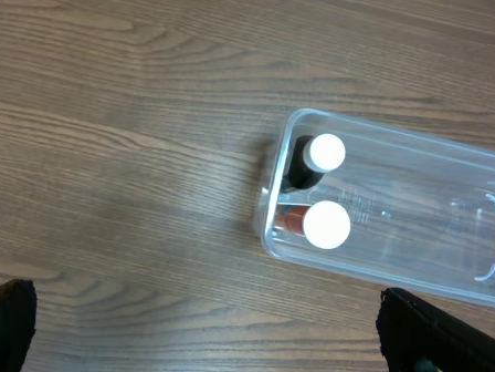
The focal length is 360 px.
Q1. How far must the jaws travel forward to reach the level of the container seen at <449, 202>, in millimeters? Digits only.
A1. 287

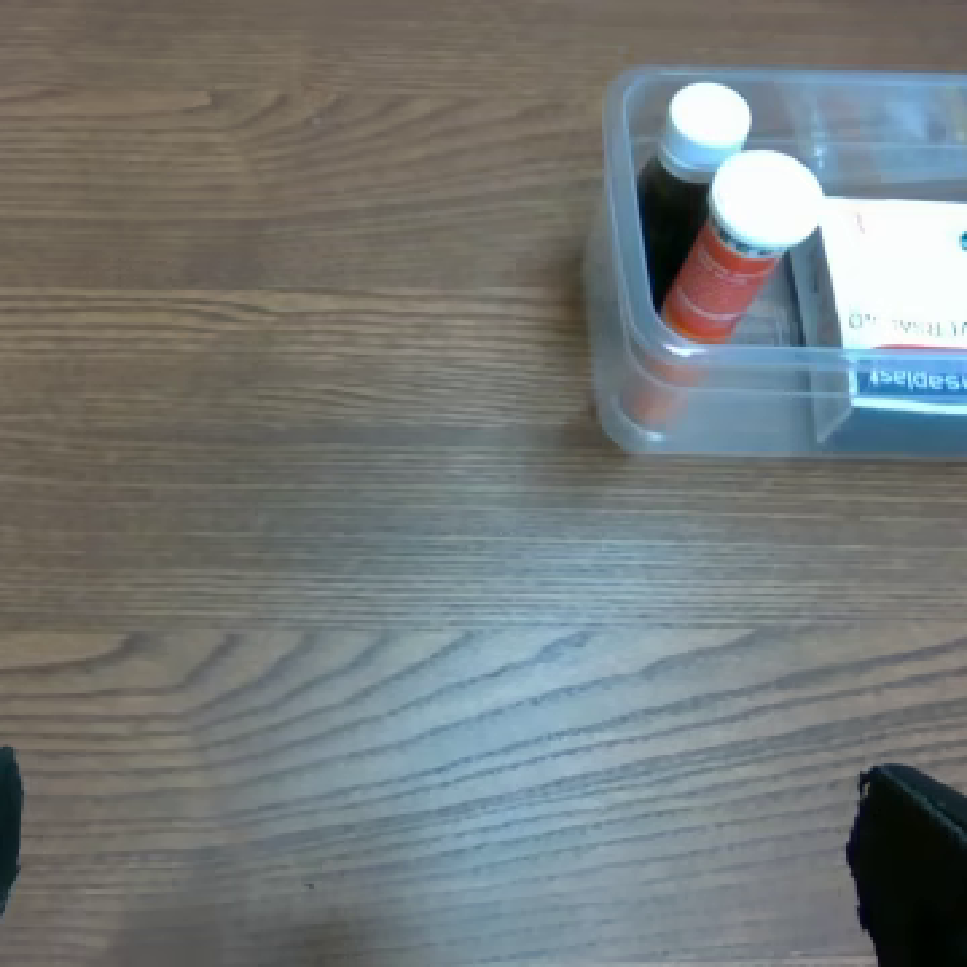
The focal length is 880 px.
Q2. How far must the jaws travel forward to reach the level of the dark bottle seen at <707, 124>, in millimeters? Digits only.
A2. 259

